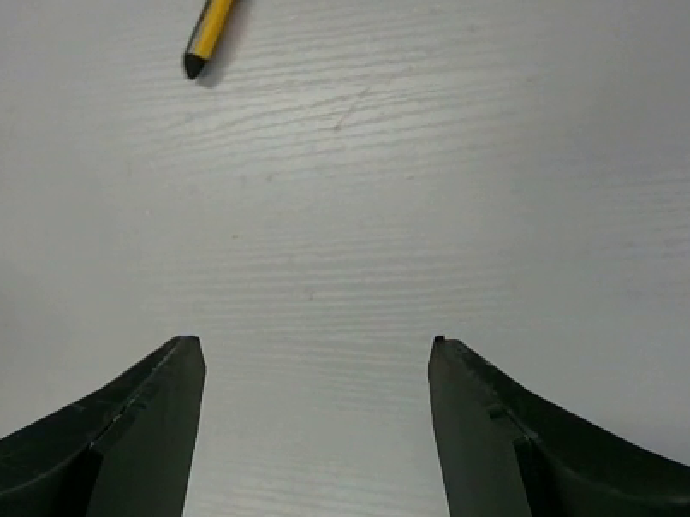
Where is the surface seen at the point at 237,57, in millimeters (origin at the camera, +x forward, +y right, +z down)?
(284, -46, -85)

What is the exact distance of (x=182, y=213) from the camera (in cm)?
29.2

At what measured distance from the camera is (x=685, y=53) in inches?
8.98

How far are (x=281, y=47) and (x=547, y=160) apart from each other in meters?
0.116

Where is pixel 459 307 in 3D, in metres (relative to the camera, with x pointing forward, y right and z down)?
(0.252, 0.042, 0.018)

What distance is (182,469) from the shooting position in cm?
12.8

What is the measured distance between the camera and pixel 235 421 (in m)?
0.282

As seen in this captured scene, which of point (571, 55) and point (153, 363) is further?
point (571, 55)

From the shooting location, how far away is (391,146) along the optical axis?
0.857 feet

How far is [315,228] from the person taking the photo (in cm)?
27.1

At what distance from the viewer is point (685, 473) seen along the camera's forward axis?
0.248 ft

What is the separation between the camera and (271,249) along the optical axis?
27.8 centimetres

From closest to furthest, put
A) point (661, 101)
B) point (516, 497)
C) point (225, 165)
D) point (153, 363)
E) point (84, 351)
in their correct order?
point (516, 497), point (153, 363), point (661, 101), point (225, 165), point (84, 351)

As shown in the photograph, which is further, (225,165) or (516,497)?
(225,165)

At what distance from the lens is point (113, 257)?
304mm

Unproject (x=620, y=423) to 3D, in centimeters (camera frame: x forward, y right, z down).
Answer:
(23.3, 9.4, 5.6)

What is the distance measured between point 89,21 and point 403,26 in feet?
0.500

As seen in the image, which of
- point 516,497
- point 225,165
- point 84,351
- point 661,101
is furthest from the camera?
point 84,351

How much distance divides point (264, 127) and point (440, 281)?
0.318 ft

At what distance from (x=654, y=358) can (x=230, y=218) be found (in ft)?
0.556

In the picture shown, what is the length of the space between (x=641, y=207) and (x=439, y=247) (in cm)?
7.0

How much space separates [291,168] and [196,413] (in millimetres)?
150

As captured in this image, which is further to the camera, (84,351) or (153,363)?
(84,351)
